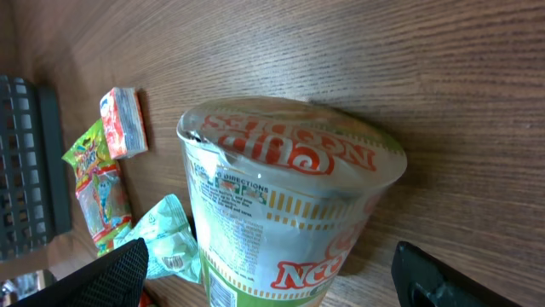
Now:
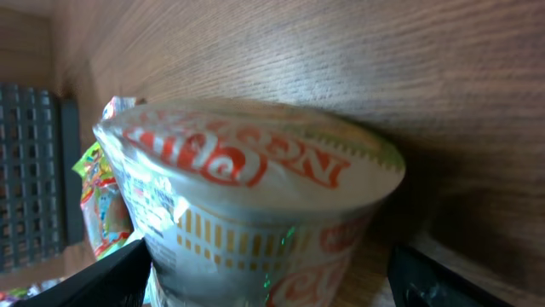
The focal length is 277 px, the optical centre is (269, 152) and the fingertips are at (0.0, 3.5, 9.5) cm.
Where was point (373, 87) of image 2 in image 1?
[367, 84]
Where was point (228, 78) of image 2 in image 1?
[236, 72]
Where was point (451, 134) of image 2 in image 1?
[425, 121]
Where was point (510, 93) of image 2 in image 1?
[466, 92]
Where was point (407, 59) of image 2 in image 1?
[394, 63]
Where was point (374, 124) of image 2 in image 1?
[367, 114]
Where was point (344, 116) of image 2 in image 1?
[343, 108]
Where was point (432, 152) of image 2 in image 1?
[411, 134]
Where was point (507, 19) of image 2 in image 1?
[464, 38]
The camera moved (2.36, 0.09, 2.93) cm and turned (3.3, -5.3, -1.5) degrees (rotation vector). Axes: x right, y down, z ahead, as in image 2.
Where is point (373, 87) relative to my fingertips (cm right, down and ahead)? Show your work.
In image 1: (367, 84)
Lens distortion: small
Corrected for the turn = (367, 84) rotated by (-3.3, 5.3, 1.5) degrees = (397, 101)
Disparity in x = 397 - 373 = 24 px
Pixels from centre = 397 - 269 = 128 px
Depth = (focal length × move right - pixels from centre × move ahead) / disparity = (277 × 2.36 - 128 × 2.93) / 24 = (653.72 - 375.04) / 24 = 278.68 / 24 = 11.6 cm
Right of the camera = (x - centre x) × depth / focal length = (373 - 269) × 11.6 / 277 = 4.4 cm
Down from the camera = (y - centre y) × depth / focal length = (87 - 152) × 11.6 / 277 = -2.7 cm
Offset = (right, down, depth) - fingertips = (4.4, -2.7, 11.6) - (0.0, 3.5, 9.5) = (4.4, -6.2, 2.1) cm
Between the fingers? no
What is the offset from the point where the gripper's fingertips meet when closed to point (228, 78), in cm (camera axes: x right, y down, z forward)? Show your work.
In image 1: (236, 72)
Lens distortion: small
Corrected for the turn = (236, 72) rotated by (-3.3, 5.3, 1.5) degrees = (264, 89)
Disparity in x = 264 - 228 = 36 px
Pixels from centre = 264 - 269 = -5 px
Depth = (focal length × move right - pixels from centre × move ahead) / disparity = (277 × 2.36 - (-5) × 2.93) / 36 = (653.72 - (-14.65)) / 36 = 668.37 / 36 = 18.6 cm
Right of the camera = (x - centre x) × depth / focal length = (228 - 269) × 18.6 / 277 = -2.8 cm
Down from the camera = (y - centre y) × depth / focal length = (78 - 152) × 18.6 / 277 = -5.0 cm
Offset = (right, down, depth) - fingertips = (-2.8, -5.0, 18.6) - (0.0, 3.5, 9.5) = (-2.8, -8.5, 9.1) cm
Between the fingers? no
